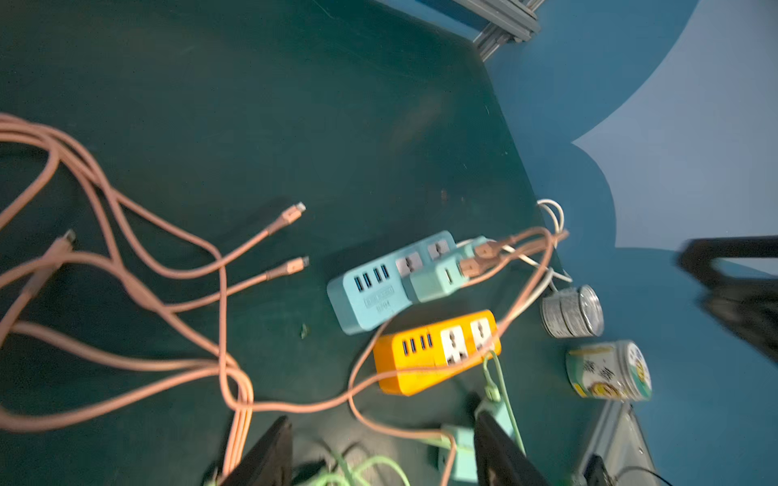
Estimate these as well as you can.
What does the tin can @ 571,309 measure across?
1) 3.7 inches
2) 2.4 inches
1
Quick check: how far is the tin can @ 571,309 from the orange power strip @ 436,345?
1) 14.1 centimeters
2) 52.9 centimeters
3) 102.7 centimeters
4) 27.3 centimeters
4
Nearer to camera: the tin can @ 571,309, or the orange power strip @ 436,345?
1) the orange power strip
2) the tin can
1
